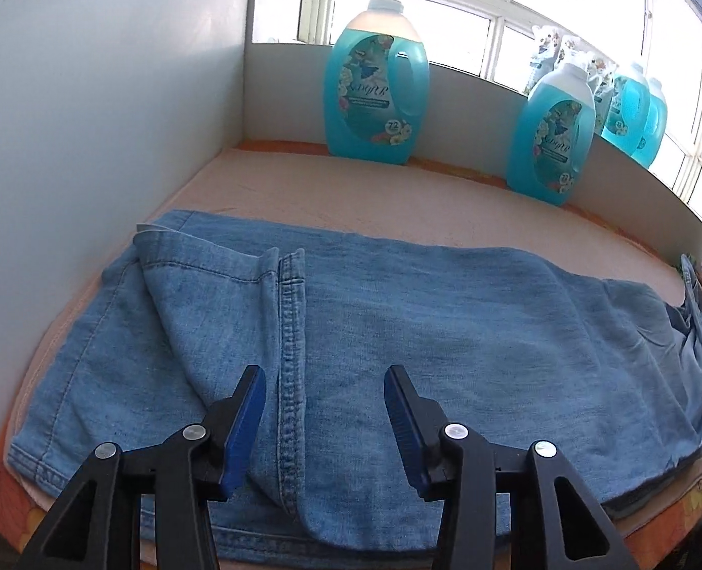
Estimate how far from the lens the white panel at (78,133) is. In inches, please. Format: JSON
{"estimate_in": 5.6}
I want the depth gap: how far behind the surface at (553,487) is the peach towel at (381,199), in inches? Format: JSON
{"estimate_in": 11.5}
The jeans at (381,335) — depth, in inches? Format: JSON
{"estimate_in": 7.3}
